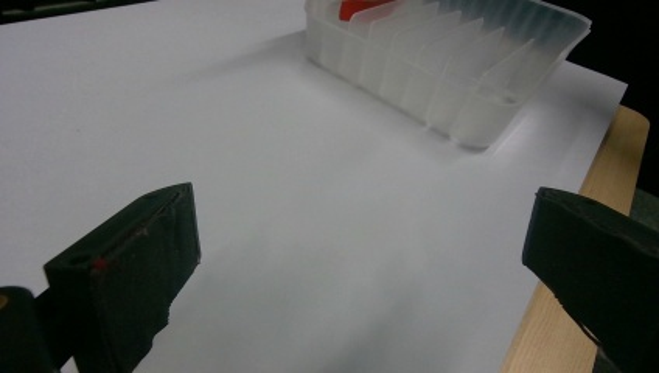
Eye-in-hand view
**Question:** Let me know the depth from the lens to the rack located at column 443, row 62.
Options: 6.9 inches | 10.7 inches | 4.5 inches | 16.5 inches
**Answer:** 10.7 inches

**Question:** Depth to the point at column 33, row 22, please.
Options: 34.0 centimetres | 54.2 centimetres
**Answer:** 34.0 centimetres

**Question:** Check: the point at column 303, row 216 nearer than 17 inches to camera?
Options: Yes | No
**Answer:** Yes

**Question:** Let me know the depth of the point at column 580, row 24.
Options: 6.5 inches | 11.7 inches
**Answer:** 11.7 inches

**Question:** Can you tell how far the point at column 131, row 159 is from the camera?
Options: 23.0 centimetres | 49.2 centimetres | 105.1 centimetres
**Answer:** 23.0 centimetres

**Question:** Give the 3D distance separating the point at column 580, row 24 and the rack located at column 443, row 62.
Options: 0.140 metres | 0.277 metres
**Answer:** 0.140 metres

